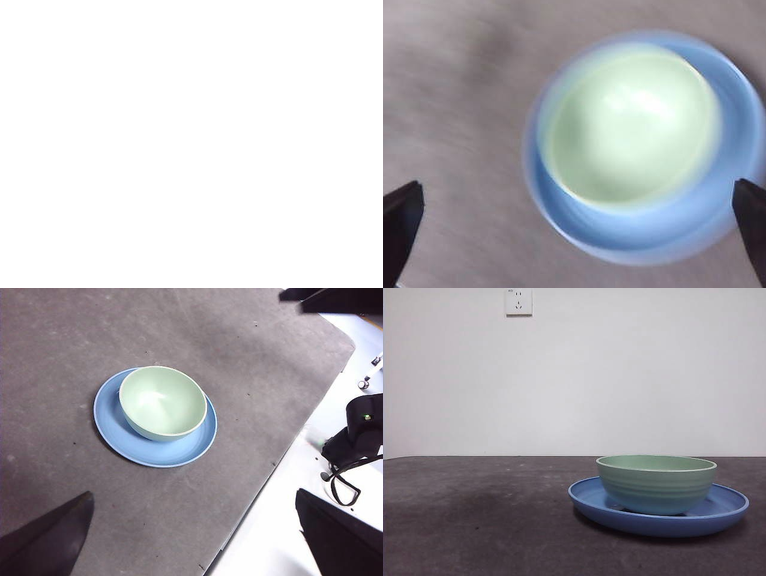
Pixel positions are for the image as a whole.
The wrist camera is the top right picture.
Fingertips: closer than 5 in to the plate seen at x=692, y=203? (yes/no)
No
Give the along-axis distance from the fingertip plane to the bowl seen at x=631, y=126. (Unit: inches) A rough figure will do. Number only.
10
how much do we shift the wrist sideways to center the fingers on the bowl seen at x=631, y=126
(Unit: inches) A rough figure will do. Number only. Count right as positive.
2
